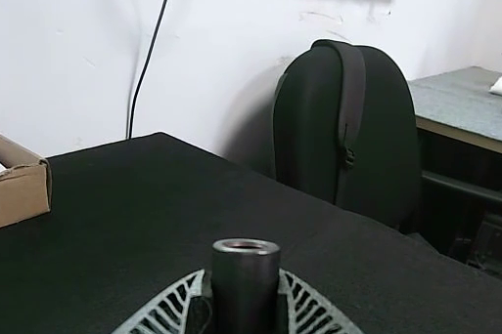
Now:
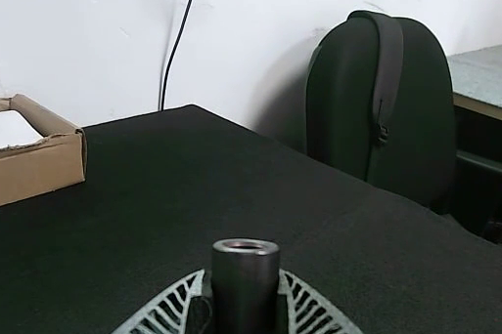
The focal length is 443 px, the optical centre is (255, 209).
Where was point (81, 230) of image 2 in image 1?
[45, 262]
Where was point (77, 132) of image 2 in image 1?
[41, 162]
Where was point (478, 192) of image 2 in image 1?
[444, 211]
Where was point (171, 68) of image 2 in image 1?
[138, 98]
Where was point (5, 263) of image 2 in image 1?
out of view
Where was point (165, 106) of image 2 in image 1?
[133, 135]
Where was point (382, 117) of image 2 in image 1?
[348, 141]
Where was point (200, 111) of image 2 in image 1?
[168, 139]
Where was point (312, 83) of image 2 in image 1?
[279, 110]
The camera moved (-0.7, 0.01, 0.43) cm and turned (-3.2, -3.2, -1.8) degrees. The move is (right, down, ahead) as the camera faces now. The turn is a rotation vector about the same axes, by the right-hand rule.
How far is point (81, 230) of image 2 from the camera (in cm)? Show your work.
Match in image 1: (45, 262)
Lens distortion: small
With the camera's turn undone = (45, 262) rotated by (3.2, 3.2, 1.8) degrees = (74, 230)
Parallax in x = 74 - 81 = -7 px, too small to triangulate
Depth ~ 36.2 cm
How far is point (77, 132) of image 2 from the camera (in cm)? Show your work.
Match in image 1: (41, 162)
Lens distortion: small
With the camera's turn undone = (41, 162) rotated by (3.2, 3.2, 1.8) degrees = (71, 132)
Parallax in x = 71 - 77 = -6 px, too small to triangulate
Depth ~ 40.1 cm
